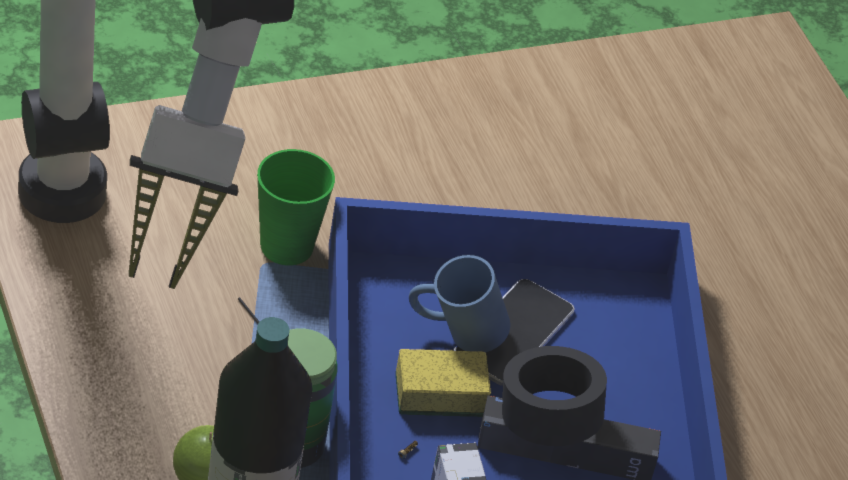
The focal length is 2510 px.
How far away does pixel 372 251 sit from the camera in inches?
111.30

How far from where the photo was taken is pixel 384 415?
2.663 metres

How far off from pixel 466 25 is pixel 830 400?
5.175 feet

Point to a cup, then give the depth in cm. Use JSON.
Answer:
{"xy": [292, 203], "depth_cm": 271.5}

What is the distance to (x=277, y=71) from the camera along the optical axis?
159.84 inches

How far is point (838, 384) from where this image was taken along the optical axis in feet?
9.141

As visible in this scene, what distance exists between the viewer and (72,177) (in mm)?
2779

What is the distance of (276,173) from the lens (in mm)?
2784

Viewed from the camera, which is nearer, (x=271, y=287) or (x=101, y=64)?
(x=271, y=287)

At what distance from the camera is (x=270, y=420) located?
2.336m

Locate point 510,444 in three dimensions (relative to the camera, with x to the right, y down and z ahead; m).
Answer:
(0.091, 0.214, 2.636)

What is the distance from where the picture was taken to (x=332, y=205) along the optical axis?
2878 mm

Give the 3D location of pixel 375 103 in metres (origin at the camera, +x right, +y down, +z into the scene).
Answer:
(-0.058, -0.163, 3.010)

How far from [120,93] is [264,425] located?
1716mm

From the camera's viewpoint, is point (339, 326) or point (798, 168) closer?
point (339, 326)

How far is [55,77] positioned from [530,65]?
0.671 m

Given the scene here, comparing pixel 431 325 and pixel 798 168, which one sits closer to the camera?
pixel 431 325

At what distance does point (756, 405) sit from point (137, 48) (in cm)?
162.1
